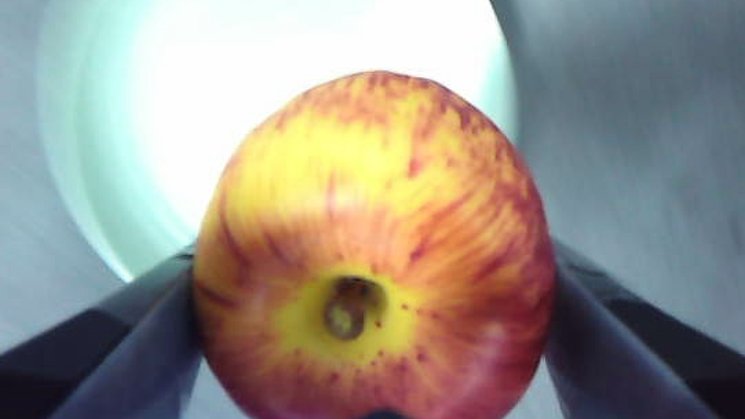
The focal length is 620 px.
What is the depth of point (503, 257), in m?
0.110
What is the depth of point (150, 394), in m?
0.106
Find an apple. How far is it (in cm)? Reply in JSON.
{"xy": [373, 268], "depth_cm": 10.8}
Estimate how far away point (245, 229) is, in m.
0.114
